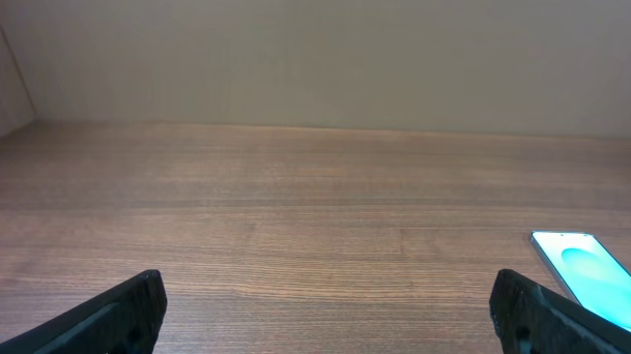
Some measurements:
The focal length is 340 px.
Question: How far ahead, along the approach direction, is the phone seen at (x=596, y=281) from the gripper fingers? Give it in cm. Roughly is fine.
Answer: 17

Question: Please report the left/right offset of the phone seen at (x=596, y=281) from the gripper. Give it in cm. Roughly is fine.
Answer: right by 25

